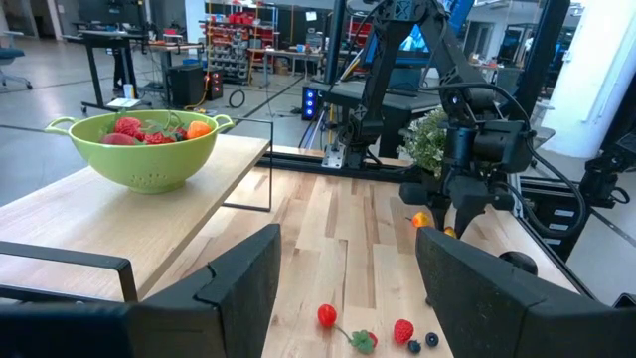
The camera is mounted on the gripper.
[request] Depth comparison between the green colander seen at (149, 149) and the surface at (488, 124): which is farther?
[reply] the surface at (488, 124)
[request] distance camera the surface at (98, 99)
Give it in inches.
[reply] 134.3 in
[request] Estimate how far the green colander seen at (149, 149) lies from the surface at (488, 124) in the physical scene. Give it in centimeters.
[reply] 44.2 cm
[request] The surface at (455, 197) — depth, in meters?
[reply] 0.491 m
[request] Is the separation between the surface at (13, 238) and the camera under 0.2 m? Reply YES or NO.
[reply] NO
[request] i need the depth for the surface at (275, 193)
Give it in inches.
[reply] 27.2 in
